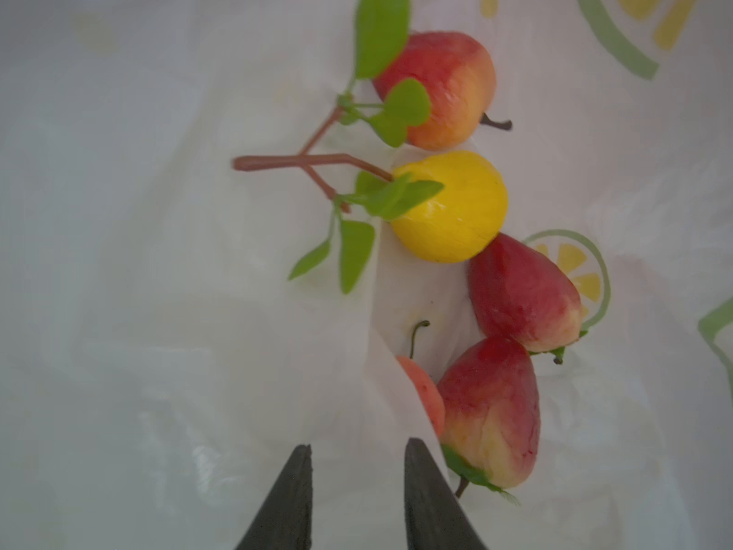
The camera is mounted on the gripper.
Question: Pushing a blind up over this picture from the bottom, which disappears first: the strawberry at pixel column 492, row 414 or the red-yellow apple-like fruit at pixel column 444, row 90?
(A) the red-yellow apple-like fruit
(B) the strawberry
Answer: B

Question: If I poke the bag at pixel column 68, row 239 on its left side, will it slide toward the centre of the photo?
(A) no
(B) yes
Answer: B

